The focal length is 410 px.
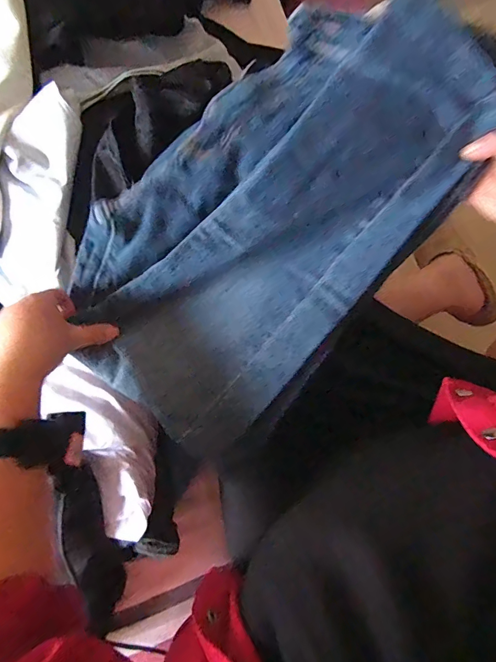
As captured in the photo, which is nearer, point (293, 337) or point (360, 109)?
point (360, 109)

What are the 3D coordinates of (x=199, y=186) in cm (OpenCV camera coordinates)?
(-4.7, -13.9, 39.2)

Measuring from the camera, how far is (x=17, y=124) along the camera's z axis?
1.410 feet

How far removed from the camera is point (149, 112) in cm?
42.7

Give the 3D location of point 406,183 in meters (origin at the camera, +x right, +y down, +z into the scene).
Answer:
(0.146, -0.136, 0.370)

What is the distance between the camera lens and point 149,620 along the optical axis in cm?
53.3

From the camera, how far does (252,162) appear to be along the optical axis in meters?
0.38

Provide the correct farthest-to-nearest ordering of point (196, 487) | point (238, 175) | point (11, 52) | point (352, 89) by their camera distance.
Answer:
point (196, 487) → point (11, 52) → point (238, 175) → point (352, 89)

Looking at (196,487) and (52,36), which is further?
(196,487)

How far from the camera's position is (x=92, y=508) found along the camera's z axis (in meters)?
0.44

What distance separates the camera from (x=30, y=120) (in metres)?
0.43

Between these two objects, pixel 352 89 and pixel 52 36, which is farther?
pixel 52 36

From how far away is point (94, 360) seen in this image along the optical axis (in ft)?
1.39

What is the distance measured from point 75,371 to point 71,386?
0.059ft

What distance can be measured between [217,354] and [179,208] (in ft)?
0.49

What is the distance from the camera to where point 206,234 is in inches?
14.69

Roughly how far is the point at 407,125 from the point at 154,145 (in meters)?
0.26

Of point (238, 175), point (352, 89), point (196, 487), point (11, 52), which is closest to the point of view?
point (352, 89)

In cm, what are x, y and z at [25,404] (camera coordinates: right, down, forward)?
(-17.7, 5.8, 32.8)

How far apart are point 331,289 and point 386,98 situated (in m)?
0.17

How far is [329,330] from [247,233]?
0.388 ft

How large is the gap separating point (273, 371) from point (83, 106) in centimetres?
36.3

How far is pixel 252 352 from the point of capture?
0.39 metres
